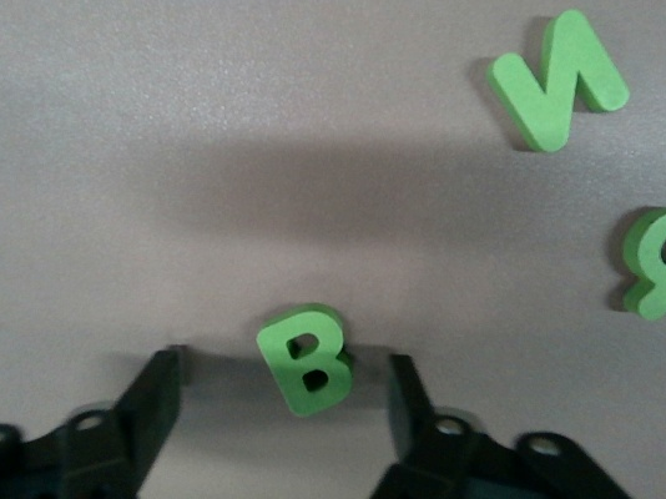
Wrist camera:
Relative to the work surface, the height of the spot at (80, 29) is 0 centimeters.
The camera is 15 centimeters above the work surface.
